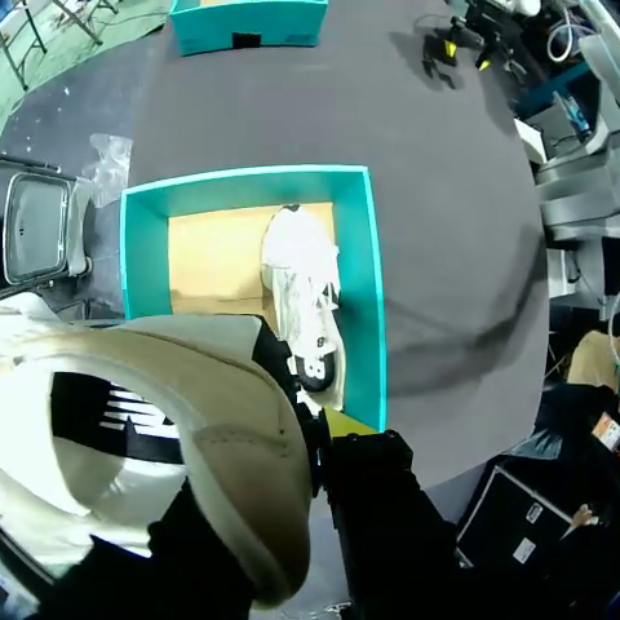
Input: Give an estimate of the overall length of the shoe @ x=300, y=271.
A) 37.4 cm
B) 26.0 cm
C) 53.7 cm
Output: B) 26.0 cm
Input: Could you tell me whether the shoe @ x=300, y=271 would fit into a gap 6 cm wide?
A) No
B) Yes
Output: A) No
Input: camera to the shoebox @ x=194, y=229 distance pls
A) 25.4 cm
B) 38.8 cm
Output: B) 38.8 cm
